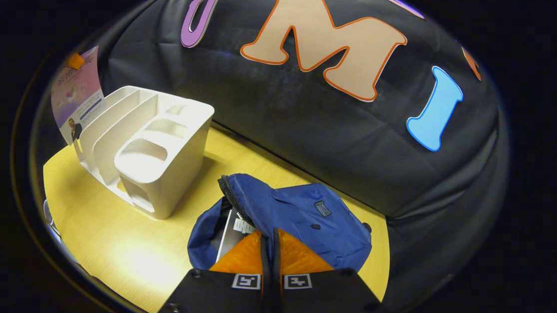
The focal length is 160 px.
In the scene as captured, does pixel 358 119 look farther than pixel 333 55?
Yes

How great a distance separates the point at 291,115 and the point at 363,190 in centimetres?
39.1

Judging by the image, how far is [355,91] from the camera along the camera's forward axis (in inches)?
13.14

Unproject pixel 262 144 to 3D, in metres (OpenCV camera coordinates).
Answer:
(-0.056, -0.047, 0.537)

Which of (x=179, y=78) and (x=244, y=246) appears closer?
(x=244, y=246)

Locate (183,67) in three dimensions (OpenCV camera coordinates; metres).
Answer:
(-0.313, -0.347, 0.381)

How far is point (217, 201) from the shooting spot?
0.34 m

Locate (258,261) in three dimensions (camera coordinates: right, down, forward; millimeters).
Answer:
(-12, 77, 81)

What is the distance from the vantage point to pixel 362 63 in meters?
0.28

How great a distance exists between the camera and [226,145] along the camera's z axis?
0.53 metres

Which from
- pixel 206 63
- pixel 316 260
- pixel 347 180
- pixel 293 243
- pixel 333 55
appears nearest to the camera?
pixel 316 260

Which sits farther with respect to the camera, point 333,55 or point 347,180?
point 347,180

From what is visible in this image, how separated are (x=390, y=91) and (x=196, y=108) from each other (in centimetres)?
47.7

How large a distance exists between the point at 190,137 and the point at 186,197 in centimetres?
16.8

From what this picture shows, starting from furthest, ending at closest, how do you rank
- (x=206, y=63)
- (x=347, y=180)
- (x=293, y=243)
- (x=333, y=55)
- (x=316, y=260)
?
(x=347, y=180), (x=206, y=63), (x=333, y=55), (x=293, y=243), (x=316, y=260)

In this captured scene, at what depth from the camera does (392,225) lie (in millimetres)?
542

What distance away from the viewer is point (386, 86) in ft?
0.96

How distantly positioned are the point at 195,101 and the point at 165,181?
22.8cm

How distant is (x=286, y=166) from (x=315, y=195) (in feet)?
0.64

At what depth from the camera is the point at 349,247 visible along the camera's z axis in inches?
11.42

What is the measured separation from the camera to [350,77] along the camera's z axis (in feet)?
1.02

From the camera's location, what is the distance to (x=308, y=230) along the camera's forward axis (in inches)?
12.84

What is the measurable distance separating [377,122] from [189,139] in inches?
17.57
